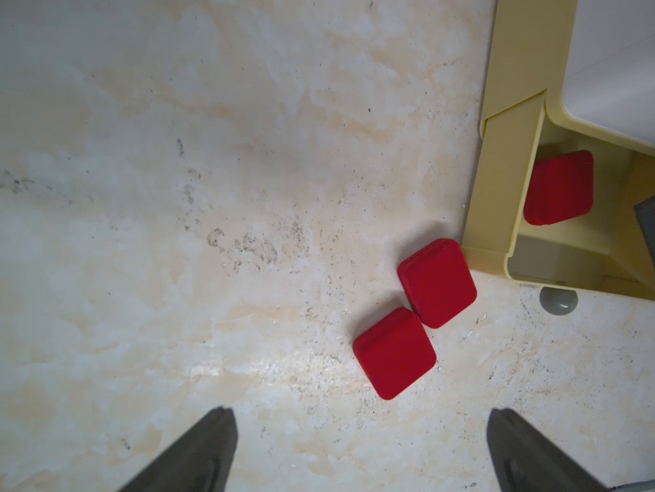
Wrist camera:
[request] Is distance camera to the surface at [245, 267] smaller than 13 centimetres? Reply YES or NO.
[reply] NO.
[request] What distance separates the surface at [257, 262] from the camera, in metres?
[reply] Roughly 0.206 metres.
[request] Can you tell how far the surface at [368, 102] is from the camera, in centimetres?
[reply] Roughly 21.2 centimetres.
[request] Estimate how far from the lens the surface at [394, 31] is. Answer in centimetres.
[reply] Roughly 21.1 centimetres.
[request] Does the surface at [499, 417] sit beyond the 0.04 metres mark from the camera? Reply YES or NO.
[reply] YES.
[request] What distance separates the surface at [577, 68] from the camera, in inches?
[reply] Roughly 6.0 inches.
